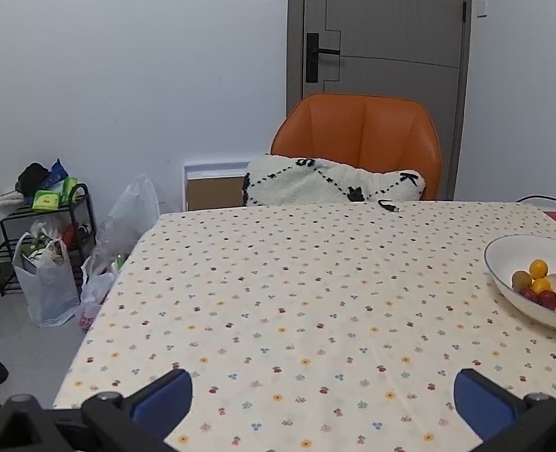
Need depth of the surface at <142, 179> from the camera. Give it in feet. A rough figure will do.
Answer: 5
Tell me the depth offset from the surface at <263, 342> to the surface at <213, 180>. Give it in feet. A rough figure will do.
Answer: 5
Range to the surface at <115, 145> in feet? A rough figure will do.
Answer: 6
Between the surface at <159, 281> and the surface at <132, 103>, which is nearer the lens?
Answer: surface at <159, 281>
